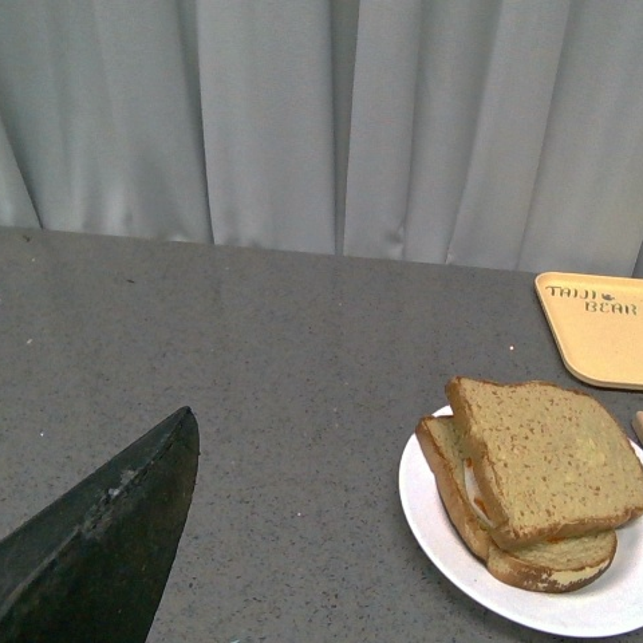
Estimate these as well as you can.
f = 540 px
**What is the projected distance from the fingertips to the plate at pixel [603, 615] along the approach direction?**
10.7 cm

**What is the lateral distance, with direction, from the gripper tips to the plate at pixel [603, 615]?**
Right by 12.8 cm

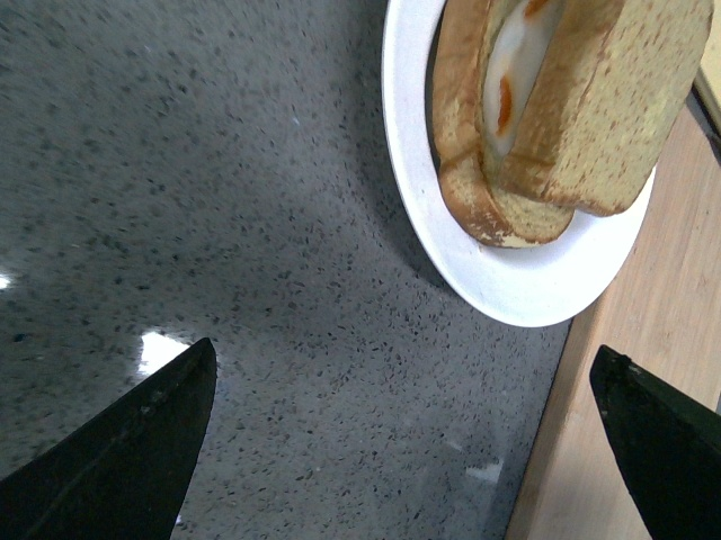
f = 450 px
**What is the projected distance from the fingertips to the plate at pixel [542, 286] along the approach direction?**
11.1 cm

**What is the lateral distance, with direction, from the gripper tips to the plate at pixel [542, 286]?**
Right by 8.0 cm

